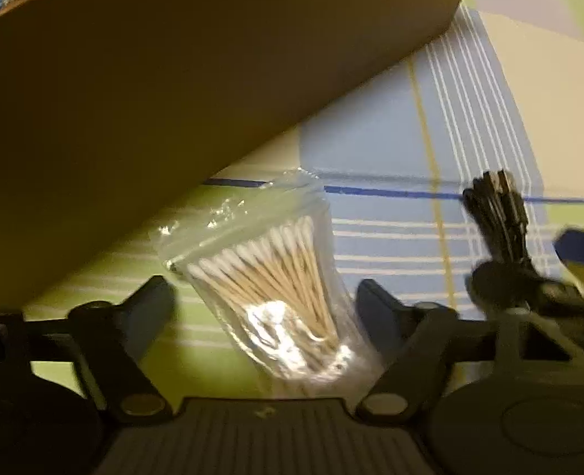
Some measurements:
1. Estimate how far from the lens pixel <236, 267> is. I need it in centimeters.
15.7 centimeters
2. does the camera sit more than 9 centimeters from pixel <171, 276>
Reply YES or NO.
YES
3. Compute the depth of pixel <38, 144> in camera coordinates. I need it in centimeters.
9.2 centimeters
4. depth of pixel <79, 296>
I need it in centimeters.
15.4 centimeters
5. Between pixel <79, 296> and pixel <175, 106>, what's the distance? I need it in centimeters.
8.9 centimeters
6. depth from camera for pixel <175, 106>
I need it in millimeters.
122 millimeters
